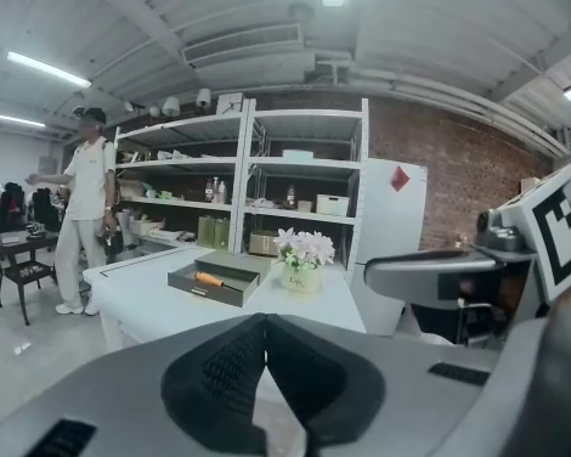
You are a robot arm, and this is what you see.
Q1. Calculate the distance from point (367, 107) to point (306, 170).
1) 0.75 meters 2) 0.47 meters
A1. 1) 0.75 meters

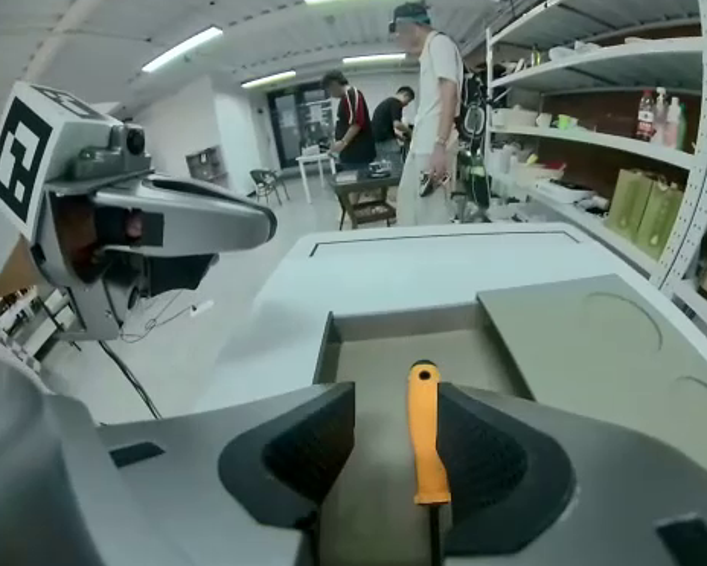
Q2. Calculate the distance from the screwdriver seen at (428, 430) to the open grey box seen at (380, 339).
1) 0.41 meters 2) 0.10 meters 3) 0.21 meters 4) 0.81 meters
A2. 2) 0.10 meters

